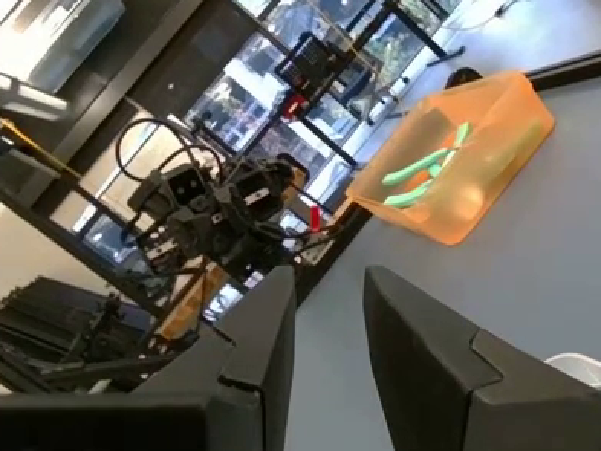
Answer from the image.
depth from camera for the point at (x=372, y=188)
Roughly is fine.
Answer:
approx. 29 inches
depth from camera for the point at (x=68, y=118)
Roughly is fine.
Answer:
approx. 154 inches
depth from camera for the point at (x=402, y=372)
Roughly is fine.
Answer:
approx. 3 inches
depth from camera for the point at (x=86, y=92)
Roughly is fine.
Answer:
approx. 154 inches
